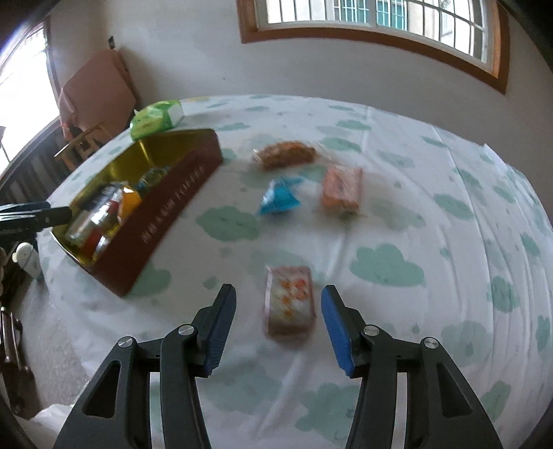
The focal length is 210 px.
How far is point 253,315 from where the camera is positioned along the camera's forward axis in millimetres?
137

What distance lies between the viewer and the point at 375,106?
2.853ft

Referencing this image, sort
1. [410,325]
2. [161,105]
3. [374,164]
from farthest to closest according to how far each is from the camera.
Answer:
[161,105], [374,164], [410,325]

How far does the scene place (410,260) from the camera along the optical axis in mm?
155

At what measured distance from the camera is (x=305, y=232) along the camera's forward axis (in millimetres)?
180

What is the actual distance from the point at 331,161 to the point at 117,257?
0.826ft

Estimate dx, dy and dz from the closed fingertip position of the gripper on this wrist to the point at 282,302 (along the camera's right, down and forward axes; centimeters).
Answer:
(0.2, 0.7, 0.0)

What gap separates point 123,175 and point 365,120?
1.424 feet

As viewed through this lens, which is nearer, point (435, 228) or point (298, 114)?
point (435, 228)

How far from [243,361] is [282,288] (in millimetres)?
56

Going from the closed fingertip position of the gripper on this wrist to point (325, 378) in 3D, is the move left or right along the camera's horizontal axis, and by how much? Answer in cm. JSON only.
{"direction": "right", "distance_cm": 2.9}

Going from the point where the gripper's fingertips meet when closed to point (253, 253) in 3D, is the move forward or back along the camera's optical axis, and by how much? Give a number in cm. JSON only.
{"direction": "forward", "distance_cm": 4.0}

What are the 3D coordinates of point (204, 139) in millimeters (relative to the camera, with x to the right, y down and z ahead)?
(-84, -109, 220)

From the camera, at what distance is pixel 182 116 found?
41.4 cm

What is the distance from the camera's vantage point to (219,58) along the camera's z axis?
0.990m

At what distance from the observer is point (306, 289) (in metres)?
0.134

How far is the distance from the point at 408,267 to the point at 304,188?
128 millimetres

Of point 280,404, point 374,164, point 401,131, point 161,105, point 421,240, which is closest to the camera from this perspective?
point 280,404

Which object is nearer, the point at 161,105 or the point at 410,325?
the point at 410,325

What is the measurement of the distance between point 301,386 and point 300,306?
0.053 metres

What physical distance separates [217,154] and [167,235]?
0.399ft

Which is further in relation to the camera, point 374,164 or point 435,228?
point 374,164

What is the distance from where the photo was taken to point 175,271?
0.526 feet

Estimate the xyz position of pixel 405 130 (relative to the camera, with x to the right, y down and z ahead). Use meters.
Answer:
(0.255, -0.203, 0.326)

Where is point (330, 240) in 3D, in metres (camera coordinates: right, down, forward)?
(0.045, 0.006, 0.173)

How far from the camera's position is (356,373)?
61mm

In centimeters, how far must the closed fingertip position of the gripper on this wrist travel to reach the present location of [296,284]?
1.4
